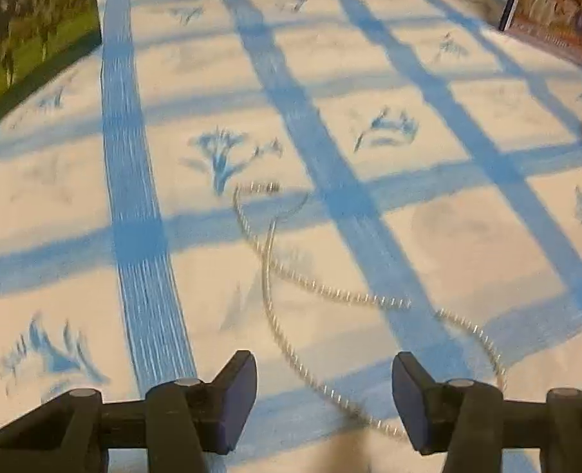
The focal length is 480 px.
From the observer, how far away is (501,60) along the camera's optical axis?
40.3 centimetres

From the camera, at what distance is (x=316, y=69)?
356mm

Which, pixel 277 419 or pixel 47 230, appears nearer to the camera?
pixel 277 419

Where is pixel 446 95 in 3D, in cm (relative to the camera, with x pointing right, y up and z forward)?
(12.0, 11.1, 34.9)

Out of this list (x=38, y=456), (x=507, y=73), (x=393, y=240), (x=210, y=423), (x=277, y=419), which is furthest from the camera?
(x=507, y=73)

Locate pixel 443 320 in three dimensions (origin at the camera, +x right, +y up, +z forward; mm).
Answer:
(74, -40, 221)

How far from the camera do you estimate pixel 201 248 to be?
0.241 meters

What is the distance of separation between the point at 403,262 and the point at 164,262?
0.122 meters

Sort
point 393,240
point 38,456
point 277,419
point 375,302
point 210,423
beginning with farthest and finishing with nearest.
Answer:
point 393,240 > point 375,302 > point 277,419 > point 210,423 > point 38,456

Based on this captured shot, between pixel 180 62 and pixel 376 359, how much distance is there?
271mm

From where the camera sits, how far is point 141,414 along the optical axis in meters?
0.090

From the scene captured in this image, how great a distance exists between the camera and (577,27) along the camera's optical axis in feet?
1.320

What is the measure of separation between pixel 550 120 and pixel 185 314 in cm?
31.9

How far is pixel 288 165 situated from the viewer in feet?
0.934

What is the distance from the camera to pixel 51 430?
0.269ft

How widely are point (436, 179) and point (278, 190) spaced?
9.8 cm

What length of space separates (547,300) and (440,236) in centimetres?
7.0

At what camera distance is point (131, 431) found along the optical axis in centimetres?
8.9

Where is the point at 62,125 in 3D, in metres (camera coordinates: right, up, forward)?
(-0.159, 0.077, 0.299)

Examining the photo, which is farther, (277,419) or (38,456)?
(277,419)

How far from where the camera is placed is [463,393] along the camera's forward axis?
3.72 inches

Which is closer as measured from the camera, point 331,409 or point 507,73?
point 331,409

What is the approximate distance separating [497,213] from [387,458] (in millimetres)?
164
